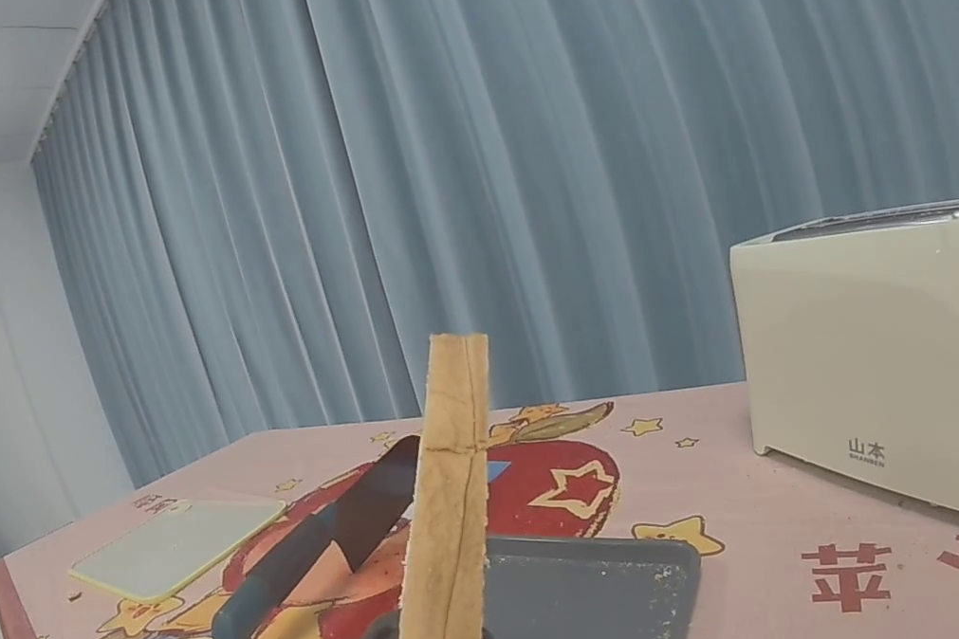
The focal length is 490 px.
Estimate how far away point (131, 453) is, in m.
3.225
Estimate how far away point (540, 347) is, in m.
1.194
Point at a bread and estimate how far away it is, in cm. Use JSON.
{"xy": [450, 511], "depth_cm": 8.0}
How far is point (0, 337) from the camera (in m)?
2.846
